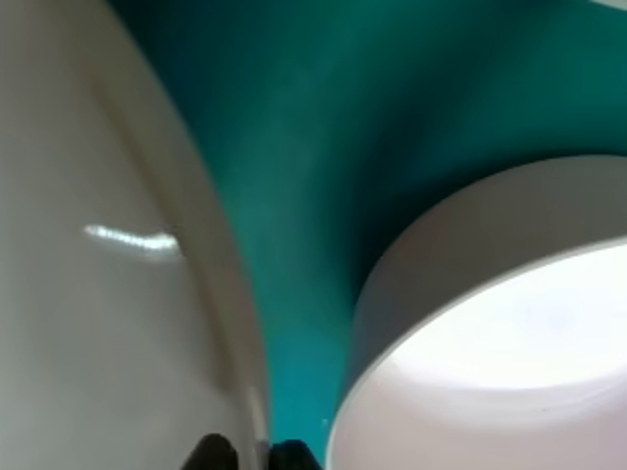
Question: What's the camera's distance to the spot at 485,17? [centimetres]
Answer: 13.6 centimetres

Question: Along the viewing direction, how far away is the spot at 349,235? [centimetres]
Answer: 16.6 centimetres

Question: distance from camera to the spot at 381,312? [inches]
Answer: 5.8 inches

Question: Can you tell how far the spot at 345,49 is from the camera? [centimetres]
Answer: 13.9 centimetres

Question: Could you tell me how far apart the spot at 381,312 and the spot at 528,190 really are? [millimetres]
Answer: 40 millimetres

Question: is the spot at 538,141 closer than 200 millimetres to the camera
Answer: yep

